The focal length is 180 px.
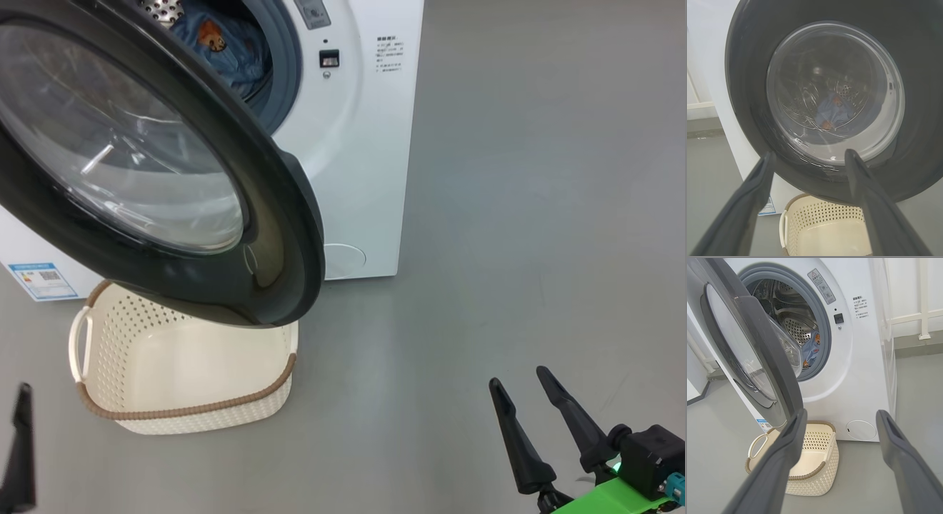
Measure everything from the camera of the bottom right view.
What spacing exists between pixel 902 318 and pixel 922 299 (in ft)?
0.461

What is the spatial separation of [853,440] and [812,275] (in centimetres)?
51.8

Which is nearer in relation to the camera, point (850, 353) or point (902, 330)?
point (850, 353)

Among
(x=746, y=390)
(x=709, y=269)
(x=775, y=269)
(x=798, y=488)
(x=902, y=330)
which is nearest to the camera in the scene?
(x=709, y=269)

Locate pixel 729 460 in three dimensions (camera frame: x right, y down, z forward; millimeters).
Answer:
(-372, 329, 807)

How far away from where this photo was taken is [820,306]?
41.9cm

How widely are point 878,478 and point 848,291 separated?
0.496m

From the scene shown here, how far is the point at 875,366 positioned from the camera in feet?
1.401

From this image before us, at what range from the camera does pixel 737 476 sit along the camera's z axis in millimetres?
711

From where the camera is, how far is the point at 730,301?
0.239 m

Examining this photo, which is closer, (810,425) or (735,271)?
(735,271)

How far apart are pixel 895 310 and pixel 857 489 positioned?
985mm

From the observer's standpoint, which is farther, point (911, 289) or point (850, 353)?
point (911, 289)

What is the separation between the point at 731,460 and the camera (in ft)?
2.635

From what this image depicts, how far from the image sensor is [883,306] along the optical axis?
1.470 feet

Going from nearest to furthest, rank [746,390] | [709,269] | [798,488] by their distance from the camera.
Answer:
[709,269], [798,488], [746,390]

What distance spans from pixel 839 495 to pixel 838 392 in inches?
11.47

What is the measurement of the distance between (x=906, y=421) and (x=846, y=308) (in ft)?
1.559

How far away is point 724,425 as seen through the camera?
110.0cm

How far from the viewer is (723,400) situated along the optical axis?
55.95 inches

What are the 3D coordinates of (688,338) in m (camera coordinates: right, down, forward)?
(-1.167, -0.442, 1.721)

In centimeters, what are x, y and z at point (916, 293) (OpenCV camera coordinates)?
(57.5, -52.7, 92.3)

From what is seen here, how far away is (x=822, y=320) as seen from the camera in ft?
1.415
